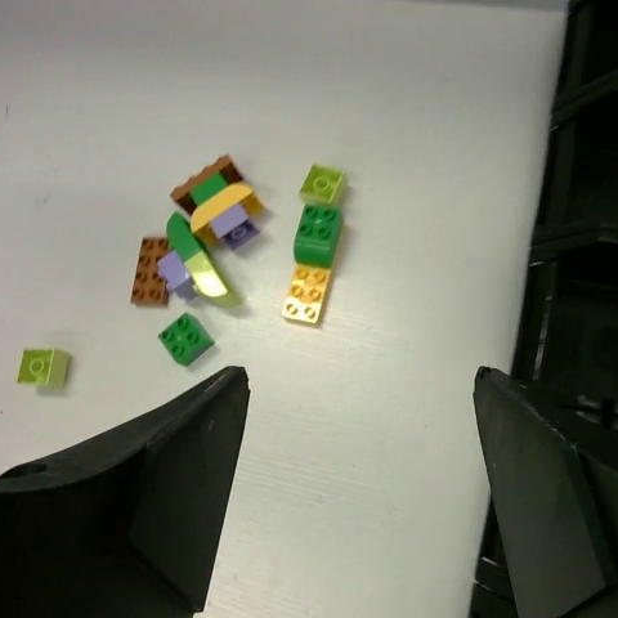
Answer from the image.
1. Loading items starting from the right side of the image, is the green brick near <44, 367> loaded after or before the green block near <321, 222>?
after
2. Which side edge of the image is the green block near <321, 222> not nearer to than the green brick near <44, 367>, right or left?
left
